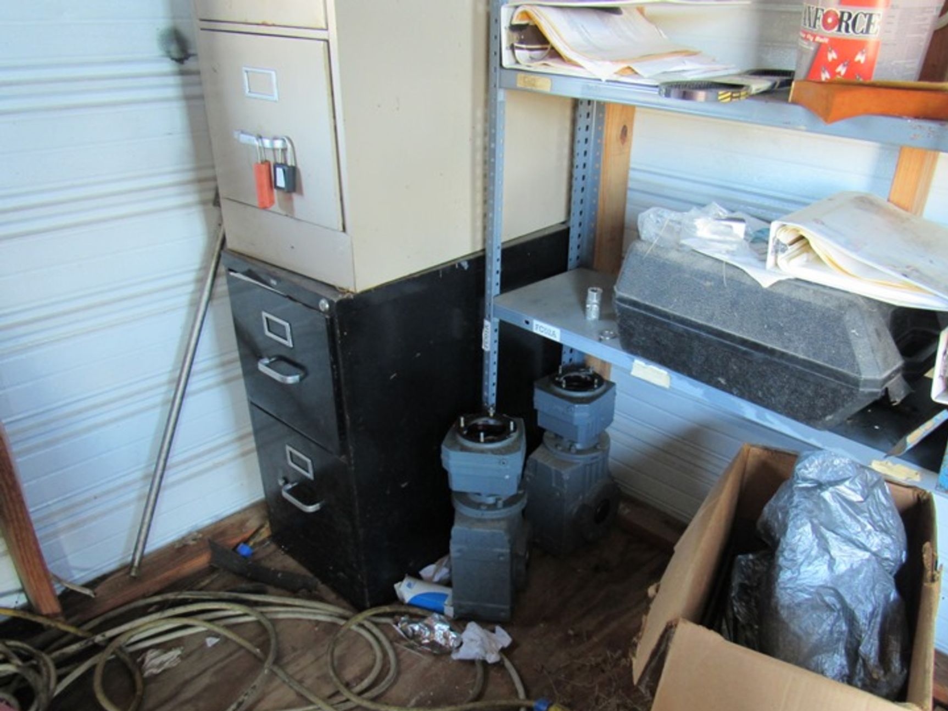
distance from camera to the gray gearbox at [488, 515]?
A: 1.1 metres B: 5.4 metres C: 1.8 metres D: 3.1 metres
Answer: C
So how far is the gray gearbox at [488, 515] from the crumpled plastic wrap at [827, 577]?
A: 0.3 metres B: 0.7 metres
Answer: B
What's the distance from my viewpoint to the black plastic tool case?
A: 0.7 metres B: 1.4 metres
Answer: B
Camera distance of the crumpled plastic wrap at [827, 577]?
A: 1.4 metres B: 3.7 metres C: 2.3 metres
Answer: A
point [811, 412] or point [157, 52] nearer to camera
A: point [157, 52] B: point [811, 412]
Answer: B
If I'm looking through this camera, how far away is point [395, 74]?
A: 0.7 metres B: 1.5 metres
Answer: B
